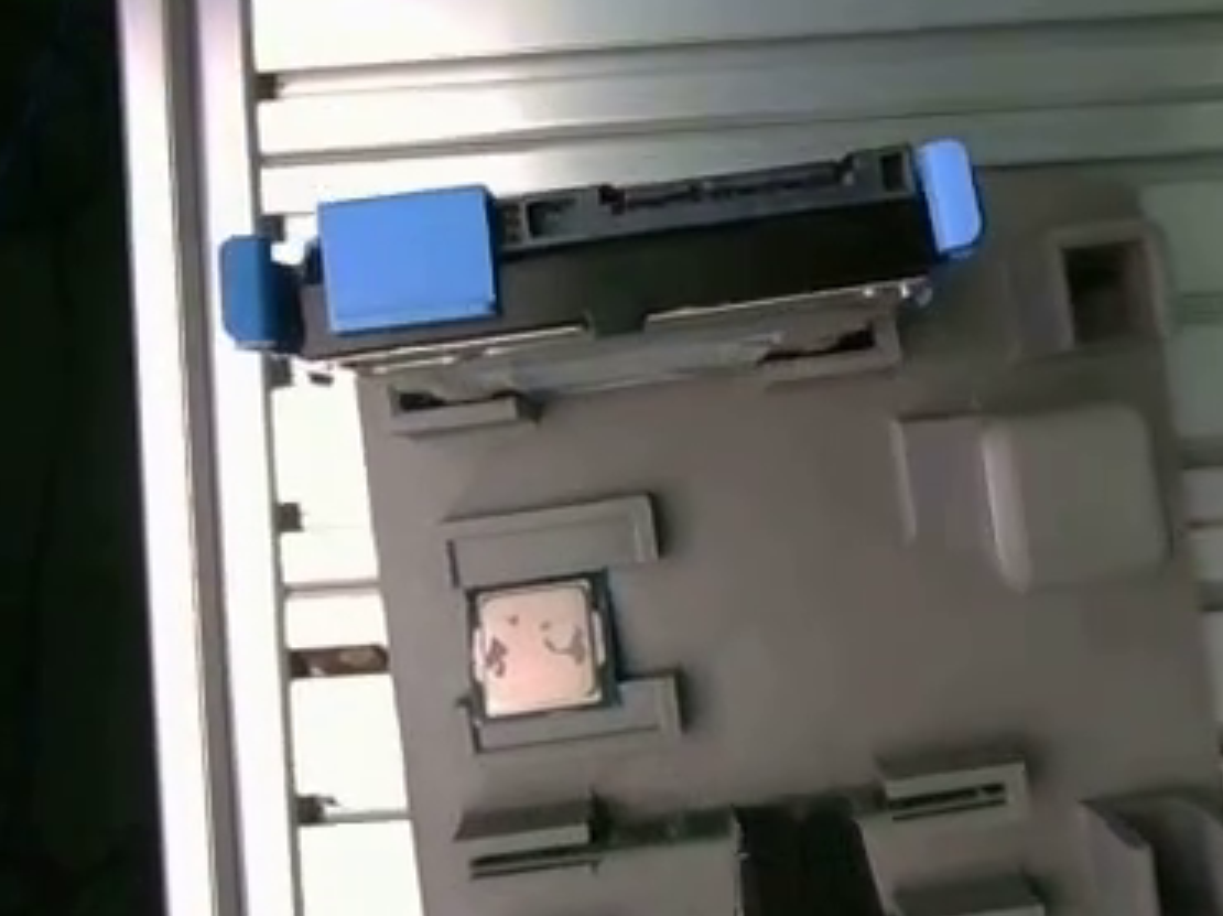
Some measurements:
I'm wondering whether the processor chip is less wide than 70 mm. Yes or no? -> Yes.
